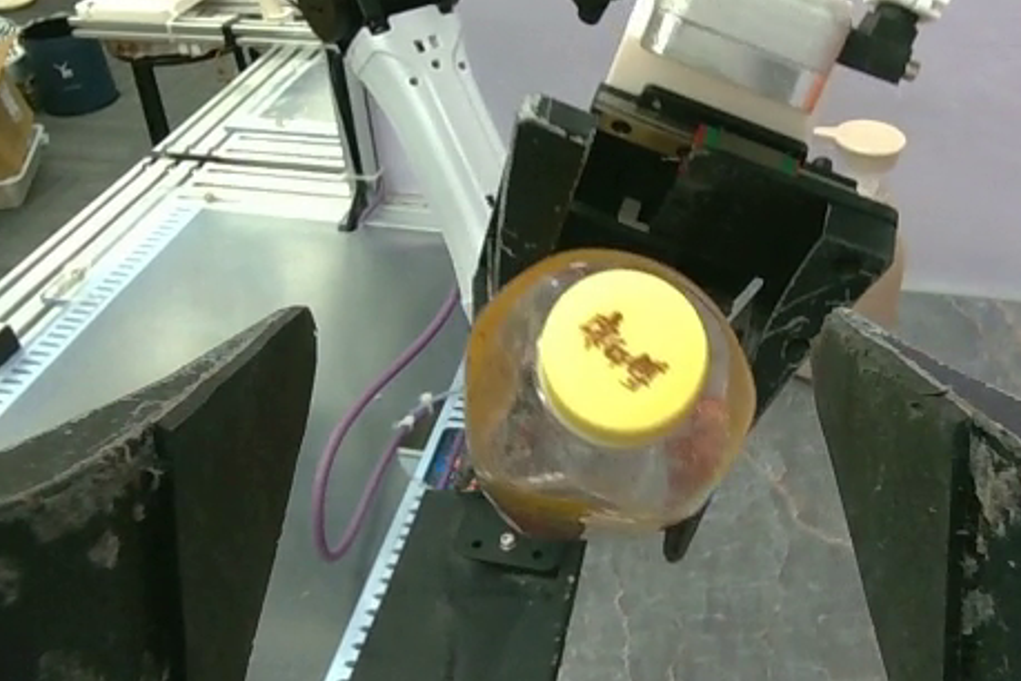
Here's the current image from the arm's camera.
Swinging the camera left or right would put the white cap at column 868, row 145 closer to the centre of view. Which is it? right
In a copy of this image mirrored top-to-bottom, is the yellow cap at column 626, row 354 to the right or left of the white cap at column 868, row 145? left
To make the bottle at column 610, row 395 as far from the camera as the white cap at column 868, row 145, which way would the bottle at column 610, row 395 need to move, toward the camera or away from the camera? away from the camera
